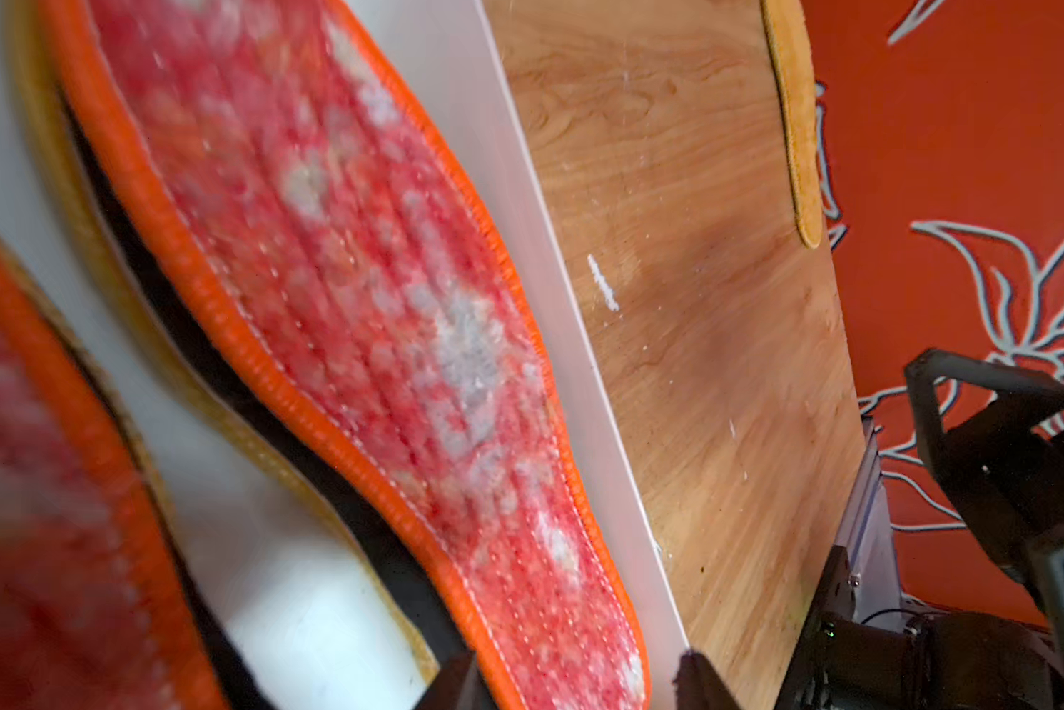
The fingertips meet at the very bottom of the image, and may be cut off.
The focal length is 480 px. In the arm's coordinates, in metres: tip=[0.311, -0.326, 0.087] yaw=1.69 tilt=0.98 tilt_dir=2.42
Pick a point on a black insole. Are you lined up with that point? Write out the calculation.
Black insole: at (399, 570)
Where the gripper would land if it went straight down: (458, 631)
Gap right in the picture ≈ -0.014 m
Gap up in the picture ≈ 0.016 m
Picture right, in the arm's axes = (cos(yaw), sin(yaw)) = (cos(1.69), sin(1.69)) = (-0.119, 0.993)
Picture up, in the arm's axes = (-sin(yaw), cos(yaw)) = (-0.993, -0.119)
Move = gap right · picture right + gap up · picture up = -0.014 · (-0.119, 0.993) + 0.016 · (-0.993, -0.119) = (-0.014, -0.016) m
Target = tip + move = (0.311, -0.326) + (-0.014, -0.016) = (0.297, -0.342) m
Length of the move = √((-0.014)² + (-0.016)²) = 0.021 m
Lined up (within 0.02 m)? 0.021 ≥ 0.02, so no
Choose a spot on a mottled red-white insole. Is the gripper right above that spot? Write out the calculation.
Mottled red-white insole: at (317, 198)
Where the gripper would land if it went straight down: (458, 631)
Gap right in the picture ≈ -0.040 m
Gap up in the picture ≈ 0.090 m
Picture right, in the arm's axes = (cos(yaw), sin(yaw)) = (cos(1.69), sin(1.69)) = (-0.119, 0.993)
Picture up, in the arm's axes = (-sin(yaw), cos(yaw)) = (-0.993, -0.119)
Move = gap right · picture right + gap up · picture up = -0.040 · (-0.119, 0.993) + 0.090 · (-0.993, -0.119) = (-0.085, -0.050) m
Target = tip + move = (0.311, -0.326) + (-0.085, -0.050) = (0.226, -0.376) m
Length of the move = √((-0.085)² + (-0.050)²) = 0.099 m
Lined up (within 0.02 m)? 0.099 ≥ 0.02, so no
